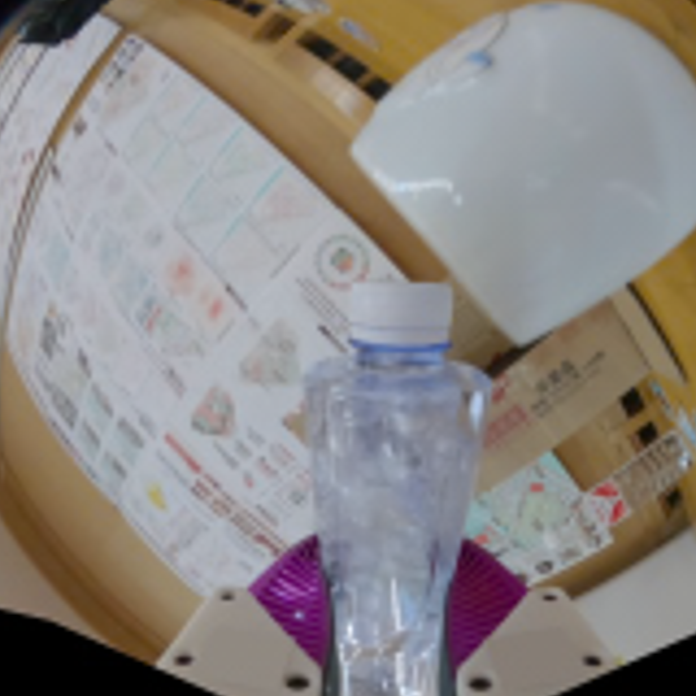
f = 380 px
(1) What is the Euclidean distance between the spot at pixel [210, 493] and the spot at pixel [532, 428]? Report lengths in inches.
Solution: approx. 30.2 inches
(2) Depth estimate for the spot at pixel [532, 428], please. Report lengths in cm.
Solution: approx. 37.1 centimetres
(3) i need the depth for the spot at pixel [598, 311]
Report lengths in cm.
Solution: approx. 32.1 centimetres
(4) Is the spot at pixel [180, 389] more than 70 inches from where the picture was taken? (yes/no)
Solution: no
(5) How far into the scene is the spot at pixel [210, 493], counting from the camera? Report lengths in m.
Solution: approx. 0.844 metres
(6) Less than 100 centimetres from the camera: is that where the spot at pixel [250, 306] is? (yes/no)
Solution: yes
